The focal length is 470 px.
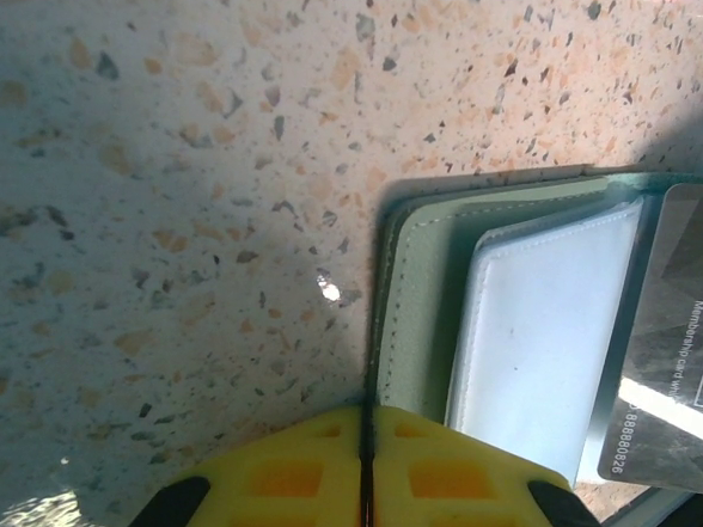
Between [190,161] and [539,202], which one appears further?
[539,202]

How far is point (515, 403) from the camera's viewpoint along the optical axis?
0.319ft

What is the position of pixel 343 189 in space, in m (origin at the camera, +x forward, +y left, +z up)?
(0.071, 0.001, 0.011)

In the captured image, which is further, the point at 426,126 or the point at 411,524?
the point at 426,126

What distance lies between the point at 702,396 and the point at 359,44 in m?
0.124

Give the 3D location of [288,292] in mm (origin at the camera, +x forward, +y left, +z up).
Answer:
(73, 10, -4)

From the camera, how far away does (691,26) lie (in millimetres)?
103

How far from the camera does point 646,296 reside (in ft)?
0.362

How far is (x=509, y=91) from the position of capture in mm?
82

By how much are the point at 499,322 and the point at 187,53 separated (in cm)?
6.6

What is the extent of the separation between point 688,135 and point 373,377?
10.7 cm

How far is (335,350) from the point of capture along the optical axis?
83mm

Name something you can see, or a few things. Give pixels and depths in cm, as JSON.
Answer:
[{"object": "pocket", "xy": [540, 332], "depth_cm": 9.4}, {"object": "dark card", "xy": [696, 344], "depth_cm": 11.3}]

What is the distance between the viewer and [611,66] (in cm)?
9.4

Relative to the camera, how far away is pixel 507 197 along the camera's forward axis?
87 millimetres

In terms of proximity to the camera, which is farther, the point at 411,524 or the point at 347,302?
the point at 347,302

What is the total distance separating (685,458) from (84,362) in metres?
0.151

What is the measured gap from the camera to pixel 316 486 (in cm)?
6.5
